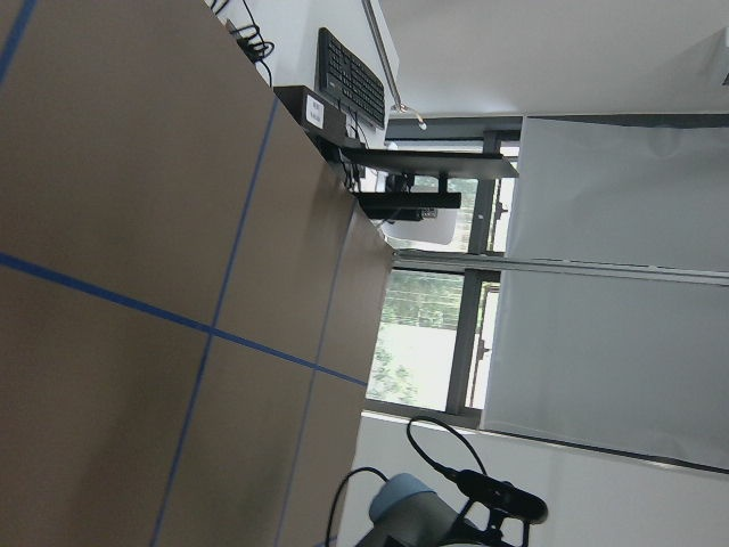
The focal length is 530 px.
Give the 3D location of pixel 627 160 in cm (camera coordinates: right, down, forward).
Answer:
(129.9, -57.2, 261.4)

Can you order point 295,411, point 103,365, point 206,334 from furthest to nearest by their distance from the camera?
1. point 295,411
2. point 206,334
3. point 103,365

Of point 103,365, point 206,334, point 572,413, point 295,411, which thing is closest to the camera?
point 103,365

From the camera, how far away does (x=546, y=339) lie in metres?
2.561

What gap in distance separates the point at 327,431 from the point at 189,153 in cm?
67.5

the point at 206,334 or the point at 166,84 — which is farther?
the point at 206,334

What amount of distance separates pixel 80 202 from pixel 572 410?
2.434 metres

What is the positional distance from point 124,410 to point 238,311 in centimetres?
22.8

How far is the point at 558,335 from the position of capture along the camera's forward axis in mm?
2547

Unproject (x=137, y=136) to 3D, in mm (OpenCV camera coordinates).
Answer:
(-253, -155, 589)

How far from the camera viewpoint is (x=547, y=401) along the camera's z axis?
99.30 inches

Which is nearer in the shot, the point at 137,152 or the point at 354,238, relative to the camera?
the point at 137,152

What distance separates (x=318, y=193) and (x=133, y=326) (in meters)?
0.485

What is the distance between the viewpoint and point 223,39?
0.709 m

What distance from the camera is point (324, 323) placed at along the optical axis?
1.081 m

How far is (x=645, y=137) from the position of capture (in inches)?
102.57

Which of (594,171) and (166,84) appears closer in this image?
(166,84)

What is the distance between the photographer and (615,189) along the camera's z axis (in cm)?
260.7

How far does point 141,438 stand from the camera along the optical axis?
65.8 centimetres

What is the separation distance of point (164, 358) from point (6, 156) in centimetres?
30.5

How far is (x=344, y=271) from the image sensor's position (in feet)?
3.791

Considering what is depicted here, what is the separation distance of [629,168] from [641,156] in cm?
8.1

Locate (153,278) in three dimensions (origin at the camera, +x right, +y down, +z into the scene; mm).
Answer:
(-255, 3, 637)
